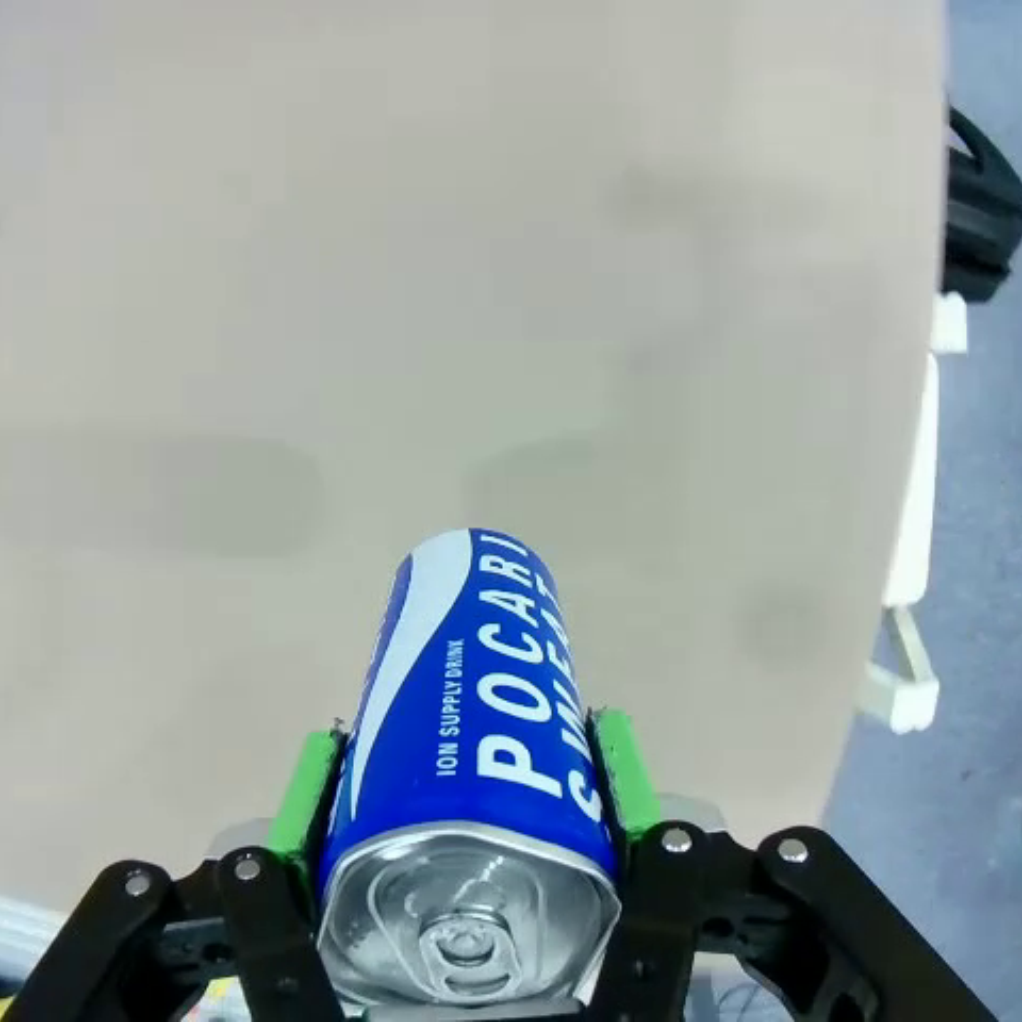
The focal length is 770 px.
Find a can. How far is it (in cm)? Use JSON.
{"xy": [469, 893], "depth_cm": 10.6}
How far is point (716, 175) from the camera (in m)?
0.272
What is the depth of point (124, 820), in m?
0.366
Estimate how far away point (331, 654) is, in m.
0.335
